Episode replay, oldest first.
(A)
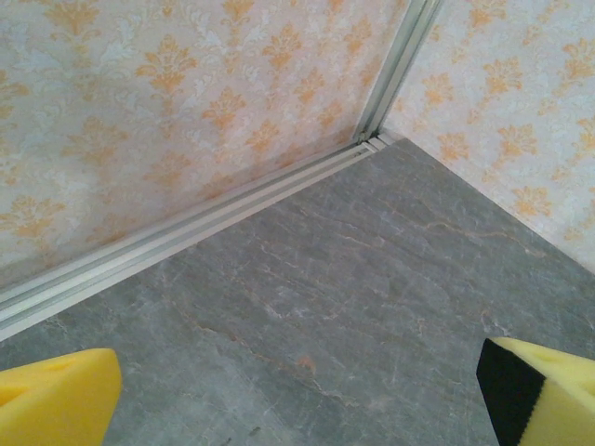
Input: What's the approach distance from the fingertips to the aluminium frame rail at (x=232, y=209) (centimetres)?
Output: 35.0 centimetres
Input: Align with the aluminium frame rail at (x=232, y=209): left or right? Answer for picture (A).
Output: left
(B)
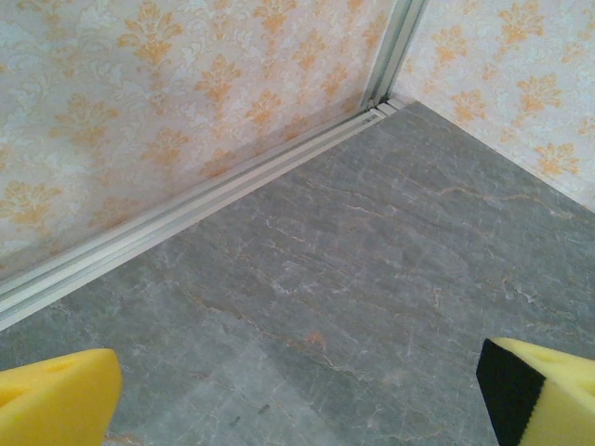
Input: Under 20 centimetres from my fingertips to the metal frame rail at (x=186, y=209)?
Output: no
